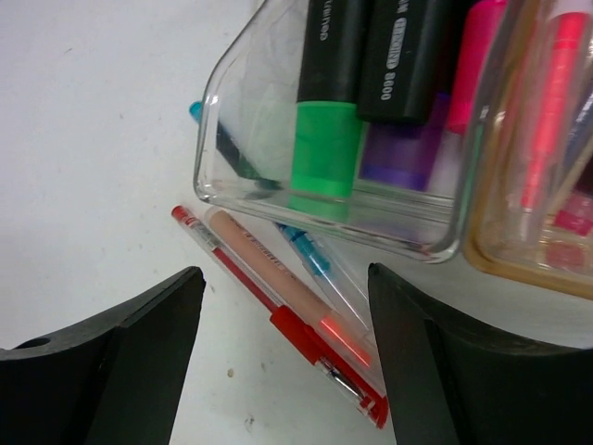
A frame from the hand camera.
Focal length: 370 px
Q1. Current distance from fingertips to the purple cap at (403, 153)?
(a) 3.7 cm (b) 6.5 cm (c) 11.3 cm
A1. b

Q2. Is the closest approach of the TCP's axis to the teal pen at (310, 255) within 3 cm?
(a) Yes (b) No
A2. a

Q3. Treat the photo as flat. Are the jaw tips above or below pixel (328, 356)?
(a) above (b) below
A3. a

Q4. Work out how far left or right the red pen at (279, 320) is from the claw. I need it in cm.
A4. left: 0.4 cm

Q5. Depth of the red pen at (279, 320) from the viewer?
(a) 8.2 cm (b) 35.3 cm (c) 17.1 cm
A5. c

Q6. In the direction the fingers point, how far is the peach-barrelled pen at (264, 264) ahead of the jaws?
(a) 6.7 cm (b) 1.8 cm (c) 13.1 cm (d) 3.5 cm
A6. b

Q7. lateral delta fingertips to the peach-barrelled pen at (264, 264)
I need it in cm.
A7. left: 1.1 cm

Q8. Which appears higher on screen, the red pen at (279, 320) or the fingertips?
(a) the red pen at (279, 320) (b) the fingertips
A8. b

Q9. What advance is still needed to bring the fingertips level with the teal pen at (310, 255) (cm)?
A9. 1.5 cm

